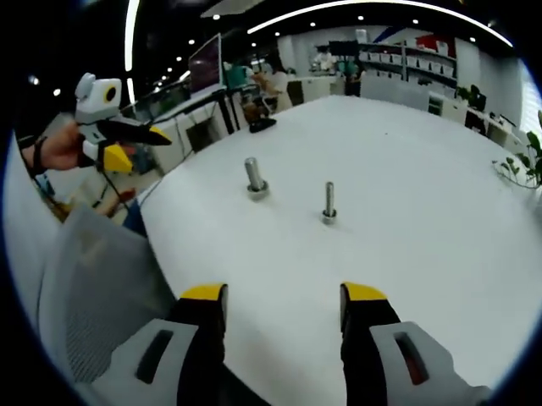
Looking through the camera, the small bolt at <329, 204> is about 22 centimeters away.
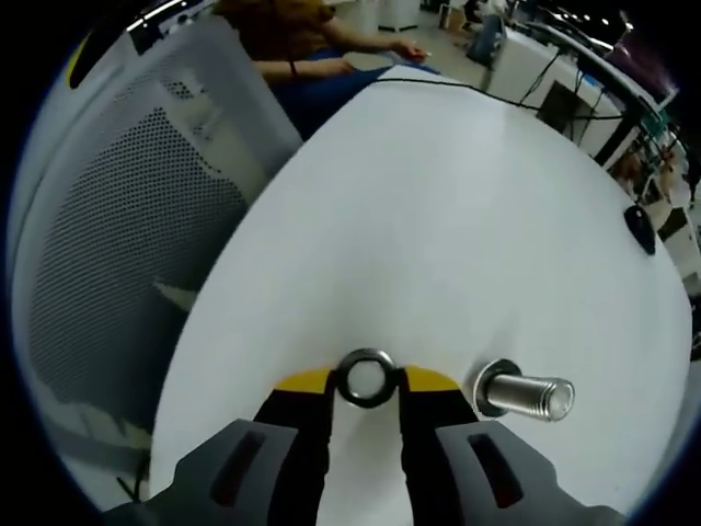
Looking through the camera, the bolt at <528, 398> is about 7 centimeters away.
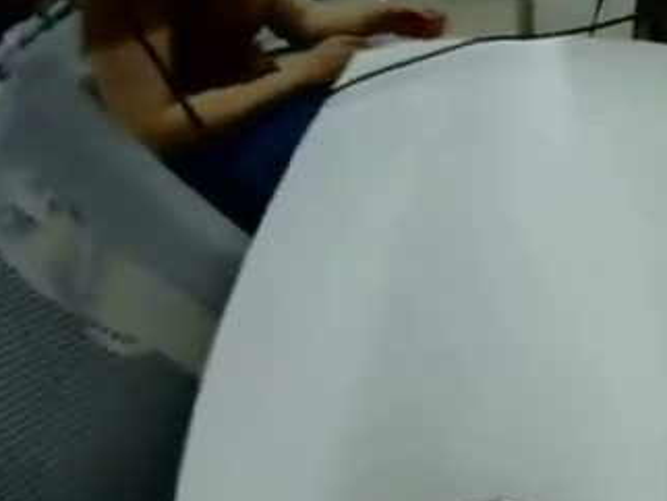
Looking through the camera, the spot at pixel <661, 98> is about 23 centimeters away.
